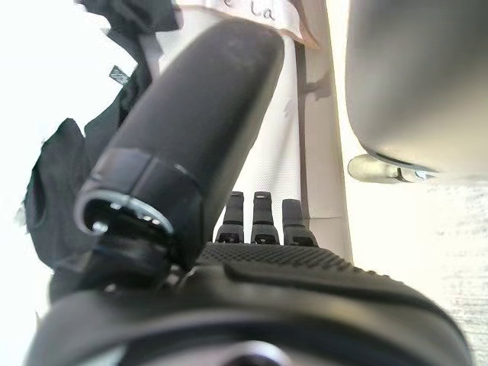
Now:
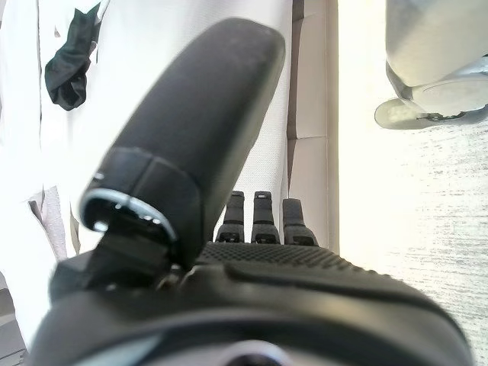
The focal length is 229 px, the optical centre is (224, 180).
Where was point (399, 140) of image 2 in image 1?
[398, 199]
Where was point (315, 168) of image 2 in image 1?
[330, 249]
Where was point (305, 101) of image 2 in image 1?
[314, 179]
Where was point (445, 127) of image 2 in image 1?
[442, 188]
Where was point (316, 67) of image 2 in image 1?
[323, 143]
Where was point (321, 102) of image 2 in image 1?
[331, 180]
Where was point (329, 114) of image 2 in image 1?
[340, 191]
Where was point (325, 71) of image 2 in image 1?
[332, 147]
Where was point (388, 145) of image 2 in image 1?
[386, 203]
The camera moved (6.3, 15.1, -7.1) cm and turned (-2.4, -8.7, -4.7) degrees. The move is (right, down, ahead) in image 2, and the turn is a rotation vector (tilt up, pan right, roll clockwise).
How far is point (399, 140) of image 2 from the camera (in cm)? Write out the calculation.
In image 1: (398, 199)
Lens distortion: small
Corrected for the turn = (398, 199) rotated by (2.4, 8.7, 4.7) degrees = (457, 209)
Shift in y = 209 - 140 = 69 px
Pixels from centre = 209 - 180 = 29 px
Depth = (focal length × move down - pixels from centre × move ahead) / shift = (229 × 15.1 - 29 × (-7.1)) / 69 = (3457.9 - (-205.9)) / 69 = 3663.8 / 69 = 53.1 cm
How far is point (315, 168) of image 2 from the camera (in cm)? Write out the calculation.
In image 1: (330, 249)
Lens distortion: small
Corrected for the turn = (330, 249) rotated by (2.4, 8.7, 4.7) degrees = (368, 255)
Shift in y = 255 - 168 = 87 px
Pixels from centre = 255 - 180 = 75 px
Depth = (focal length × move down - pixels from centre × move ahead) / shift = (229 × 15.1 - 75 × (-7.1)) / 87 = (3457.9 - (-532.5)) / 87 = 3990.4 / 87 = 45.9 cm
